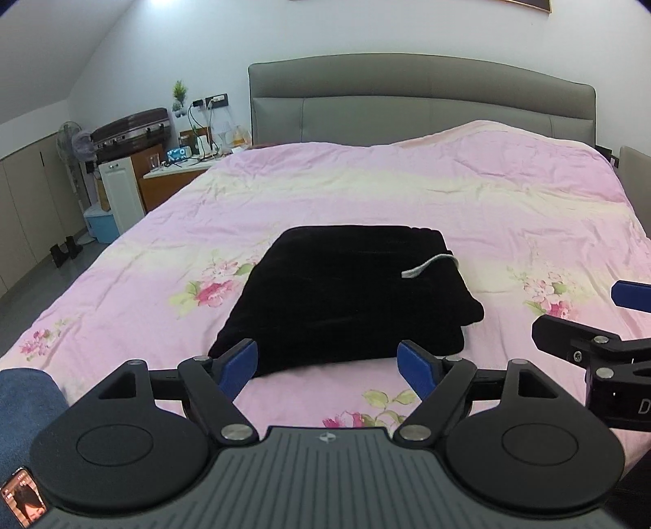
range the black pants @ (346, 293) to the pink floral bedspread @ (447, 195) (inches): 22.4
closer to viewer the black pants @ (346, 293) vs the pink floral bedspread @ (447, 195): black pants
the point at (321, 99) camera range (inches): 52.9
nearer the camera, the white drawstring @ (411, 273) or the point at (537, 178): white drawstring @ (411, 273)
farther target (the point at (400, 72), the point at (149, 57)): point at (149, 57)
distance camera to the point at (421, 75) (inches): 46.2
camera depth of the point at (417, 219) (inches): 25.7
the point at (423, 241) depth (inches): 16.7
